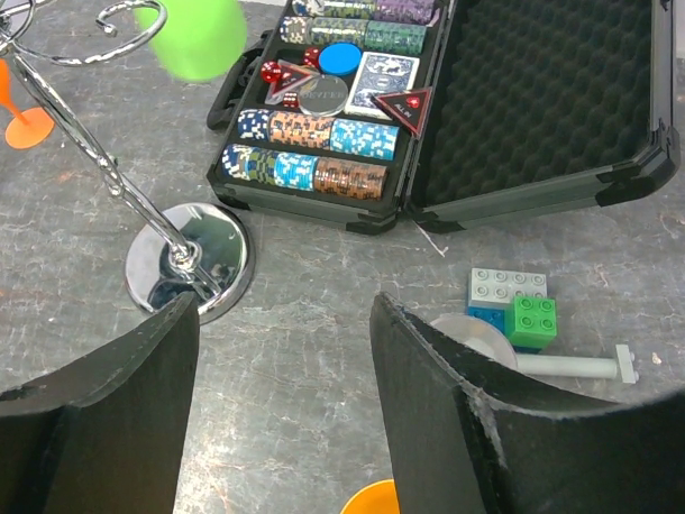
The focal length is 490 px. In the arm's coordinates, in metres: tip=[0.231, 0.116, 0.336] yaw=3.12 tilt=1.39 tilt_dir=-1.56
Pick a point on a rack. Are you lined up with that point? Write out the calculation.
Rack: at (191, 255)
Where the gripper would land if it went straight down: (349, 436)
Gap right in the picture ≈ -0.155 m
Gap up in the picture ≈ 0.181 m
Picture right, in the arm's axes = (cos(yaw), sin(yaw)) = (cos(3.12), sin(3.12)) = (-1.000, 0.022)
Picture up, in the arm's axes = (-sin(yaw), cos(yaw)) = (-0.022, -1.000)
Move = gap right * picture right + gap up * picture up = -0.155 * (-1.000, 0.022) + 0.181 * (-0.022, -1.000) = (0.151, -0.184) m
Goal = tip + move = (0.231, 0.116) + (0.151, -0.184) = (0.382, -0.068) m
Distance to move = sqrt(0.151^2 + (-0.184)^2) = 0.238 m
Lined up (within 0.02 m)? 0.238 >= 0.02, so no
